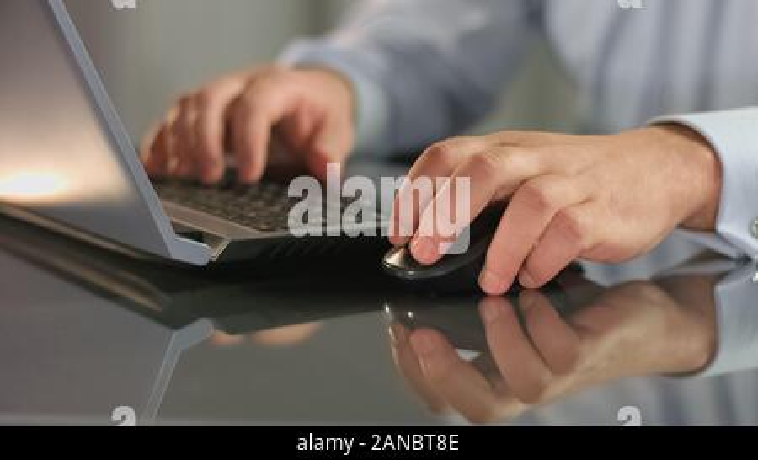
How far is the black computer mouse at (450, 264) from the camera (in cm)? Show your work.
Edges: (381, 265), (504, 210)
Real span ~ 6.1 cm
Span in the image = sqrt((504 - 381)**2 + (265 - 210)**2) = 135 px
Focal length ~ 1750 px
Depth = focal length * real span / span in the image = 1750 * 6.1 / 135 = 79.1 cm
